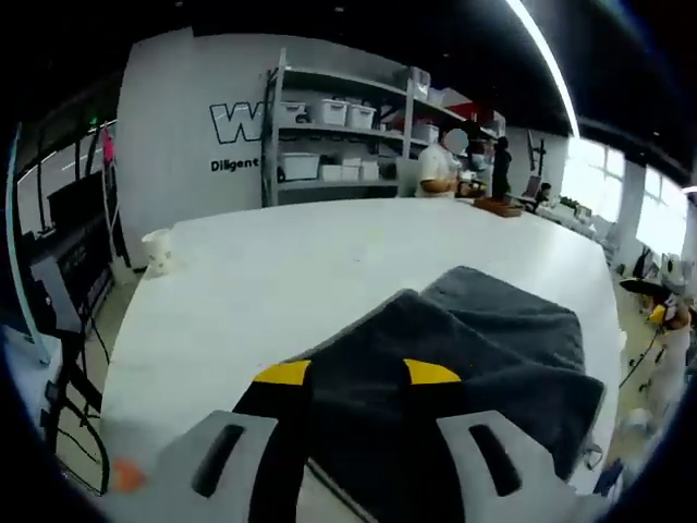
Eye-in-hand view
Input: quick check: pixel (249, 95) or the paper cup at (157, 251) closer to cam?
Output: The closer one is the paper cup at (157, 251).
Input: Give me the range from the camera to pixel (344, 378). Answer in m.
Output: That's 0.213 metres.
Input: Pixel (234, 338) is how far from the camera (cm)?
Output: Approximately 26.2 centimetres.
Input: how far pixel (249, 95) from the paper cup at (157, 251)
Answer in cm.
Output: 241.2 centimetres
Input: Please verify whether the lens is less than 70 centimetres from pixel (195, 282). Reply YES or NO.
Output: YES
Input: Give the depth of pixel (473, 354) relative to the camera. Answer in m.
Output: I'd estimate 0.238 metres.
